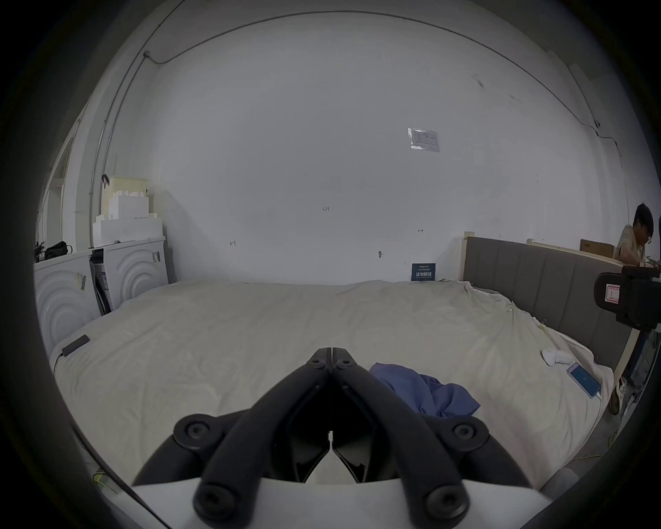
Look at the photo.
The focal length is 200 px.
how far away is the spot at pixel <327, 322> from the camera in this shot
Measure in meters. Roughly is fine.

Roughly 0.68 m from the viewpoint.

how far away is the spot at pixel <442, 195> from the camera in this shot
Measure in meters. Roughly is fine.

Roughly 1.11 m from the viewpoint.

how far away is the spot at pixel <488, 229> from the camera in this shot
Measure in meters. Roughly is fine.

Roughly 1.14 m from the viewpoint.

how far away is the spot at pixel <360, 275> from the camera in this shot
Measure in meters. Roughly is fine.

Roughly 1.23 m from the viewpoint.

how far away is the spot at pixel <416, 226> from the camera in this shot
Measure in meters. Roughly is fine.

Roughly 1.16 m from the viewpoint.

